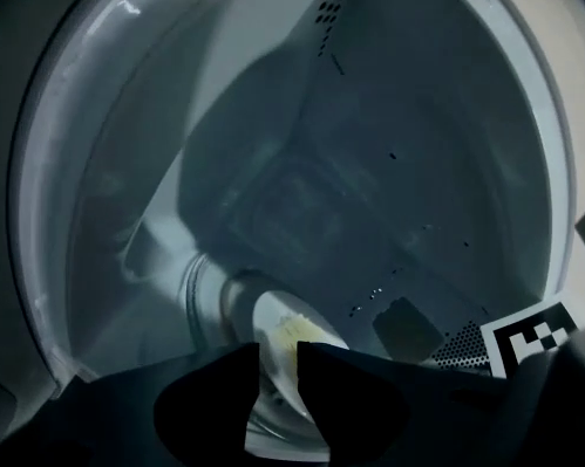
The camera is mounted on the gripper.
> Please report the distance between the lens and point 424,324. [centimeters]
18.4 cm
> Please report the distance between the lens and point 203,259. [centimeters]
16.3 cm
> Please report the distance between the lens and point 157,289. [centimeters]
9.9 cm
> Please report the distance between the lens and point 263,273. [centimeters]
24.3 cm
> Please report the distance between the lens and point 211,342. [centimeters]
10.0 cm
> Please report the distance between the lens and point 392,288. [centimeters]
27.2 cm
